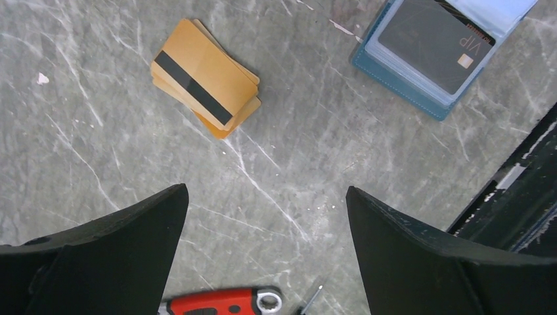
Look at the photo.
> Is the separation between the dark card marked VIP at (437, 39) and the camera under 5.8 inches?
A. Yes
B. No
B
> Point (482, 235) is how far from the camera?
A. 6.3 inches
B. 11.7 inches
B
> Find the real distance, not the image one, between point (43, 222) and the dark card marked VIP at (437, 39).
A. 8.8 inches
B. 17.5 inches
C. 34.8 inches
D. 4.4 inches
B
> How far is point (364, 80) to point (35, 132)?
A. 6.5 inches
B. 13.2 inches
B
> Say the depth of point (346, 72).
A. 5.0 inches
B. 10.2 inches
B
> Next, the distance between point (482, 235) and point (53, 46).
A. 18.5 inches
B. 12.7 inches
A
